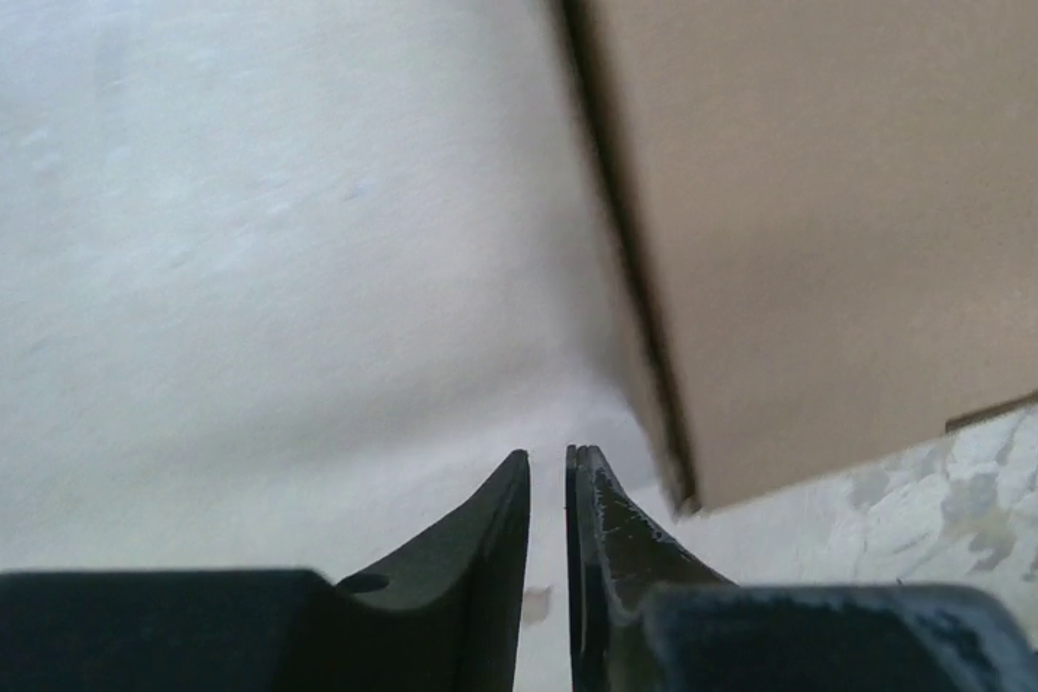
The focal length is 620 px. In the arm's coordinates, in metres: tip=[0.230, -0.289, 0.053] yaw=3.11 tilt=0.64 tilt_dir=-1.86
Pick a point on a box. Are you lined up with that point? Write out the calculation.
Box: pixel (898, 167)
Going straight down, the gripper lands at: (535, 403)
Offset right in the picture: about 0.066 m
Offset up in the picture: about 0.066 m
Picture right, in the arm's axes = (cos(yaw), sin(yaw)) = (cos(3.11), sin(3.11)) = (-1.000, 0.032)
Picture up, in the arm's axes = (-sin(yaw), cos(yaw)) = (-0.032, -1.000)
Move = offset right * picture right + offset up * picture up = 0.066 * (-1.000, 0.032) + 0.066 * (-0.032, -1.000) = (-0.068, -0.064) m
New position = tip + move = (0.230, -0.289) + (-0.068, -0.064) = (0.162, -0.353) m
Length of the move = sqrt((-0.068)^2 + (-0.064)^2) = 0.093 m
Lined up (within 0.02 m)? 0.093 >= 0.02, so no
